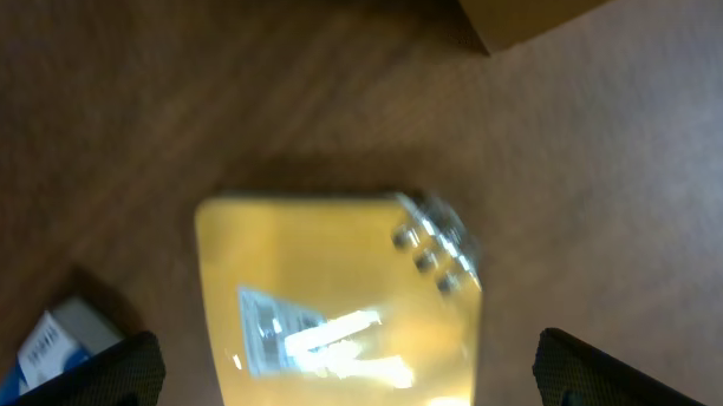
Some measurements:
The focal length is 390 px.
Estimate the camera's range to the surface at <676, 300>.
A) 4.3 inches B) 7.5 inches C) 12.9 inches
Answer:
A)
If I'm looking through this camera, how far away is the surface at <395, 314>?
A) 0.9 inches B) 2.4 inches C) 4.1 inches D) 1.4 inches
Answer:
C)
Which would the camera see as farther away: the surface at <103, 249> or the surface at <665, 176>?
A) the surface at <665, 176> B) the surface at <103, 249>
Answer:
B)
please estimate depth for the surface at <421, 370>
A) 7.5 inches B) 13.0 inches C) 4.3 inches
Answer:
C)
How far is the surface at <373, 178> from where the picture was taken?
A) 7.4 inches B) 4.4 inches
Answer:
B)
From this vantage point, how far off is the surface at <320, 167>?
A) 2.8 inches B) 4.4 inches C) 11.1 inches D) 7.0 inches
Answer:
B)
